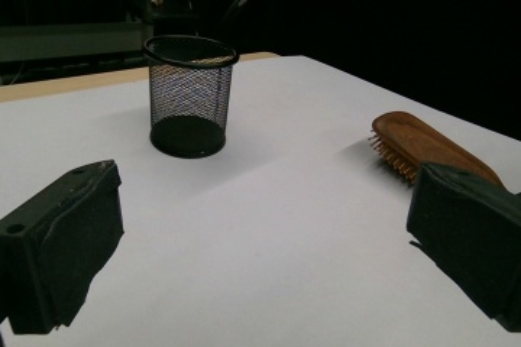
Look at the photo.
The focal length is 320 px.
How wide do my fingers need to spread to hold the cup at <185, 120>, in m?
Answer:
0.075
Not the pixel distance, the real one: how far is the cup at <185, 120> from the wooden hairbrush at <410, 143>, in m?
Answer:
0.230
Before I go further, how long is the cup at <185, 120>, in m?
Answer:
0.126
